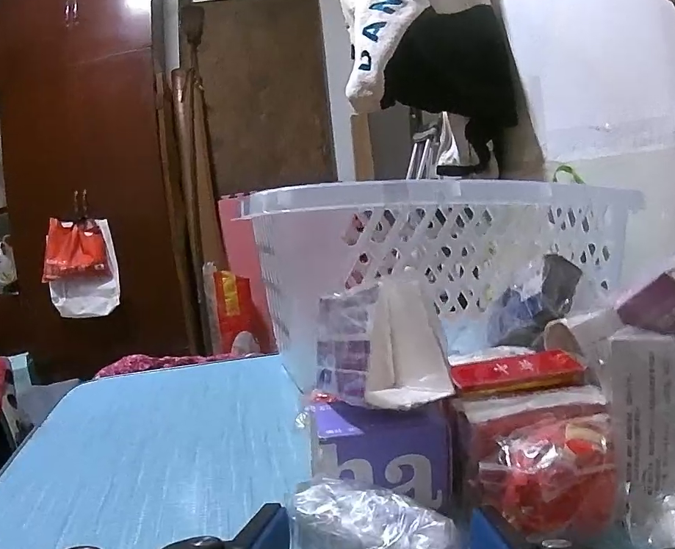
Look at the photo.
Determine whether the blue table at pixel <143, 460> is positioned at a distance of less than 0.45 m from the camera. (Y/N)
Y

Determine whether the spot at <558, 24> is positioned at a distance of less than 2.1 m from the camera. (Y/N)
Y

Determine whether the spot at <394, 12> is positioned at a distance of less than 0.5 m from the camera. (Y/N)
N

Determine whether the spot at <419, 371> is positioned at a distance of less than 0.08 m from the camera. (Y/N)
N

Determine whether the spot at <496, 216> is positioned at a distance of less than 0.2 m from the camera. (Y/N)
N

Determine whether the spot at <170, 181> is positioned at a distance of less than 2 m from the camera. (Y/N)
N

What's the camera depth reading for the spot at <254, 275>? Give it in meters.
2.89 m

